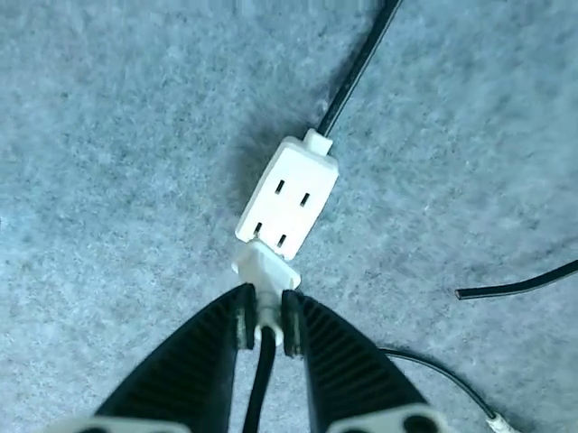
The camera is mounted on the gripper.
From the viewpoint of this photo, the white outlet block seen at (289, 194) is 17.1 cm away.
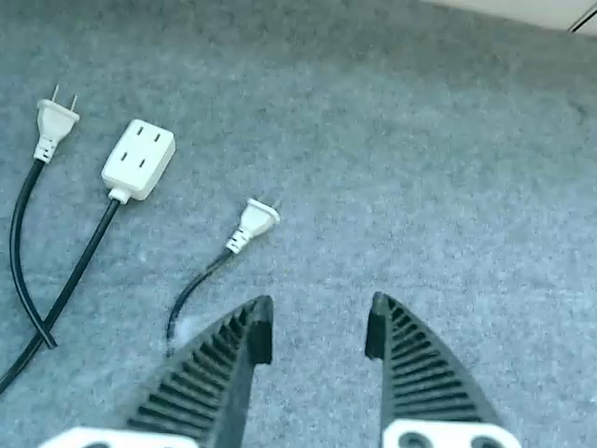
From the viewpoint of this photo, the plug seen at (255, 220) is 28.6 cm away.
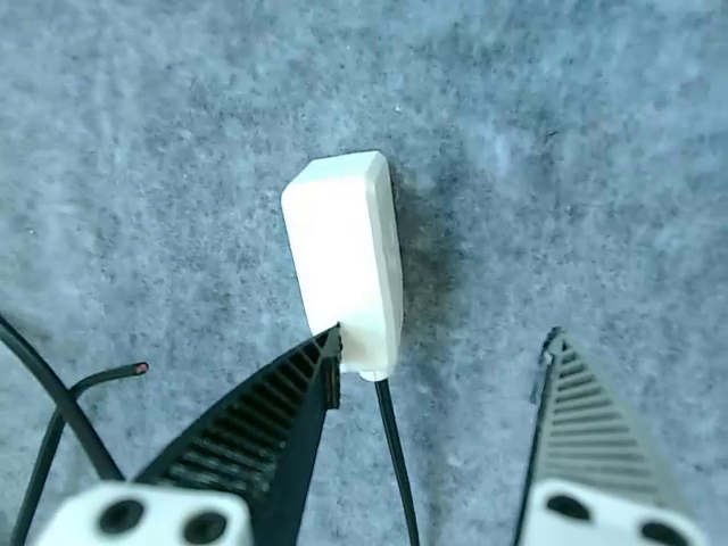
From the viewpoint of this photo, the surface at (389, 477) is 16.8 cm away.
